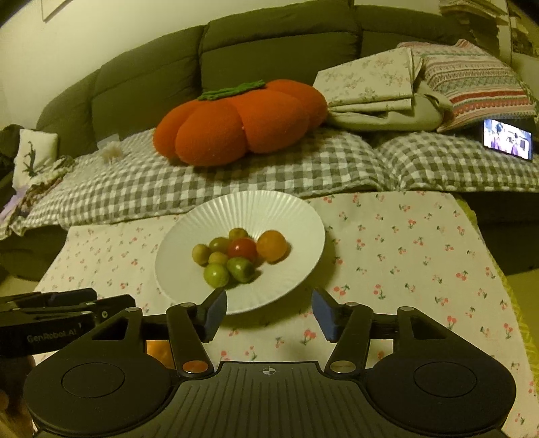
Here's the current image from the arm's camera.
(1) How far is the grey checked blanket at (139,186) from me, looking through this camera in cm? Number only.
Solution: 45.0
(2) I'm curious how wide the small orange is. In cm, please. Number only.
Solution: 3.4
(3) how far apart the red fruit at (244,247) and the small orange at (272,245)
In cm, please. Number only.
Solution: 3.6
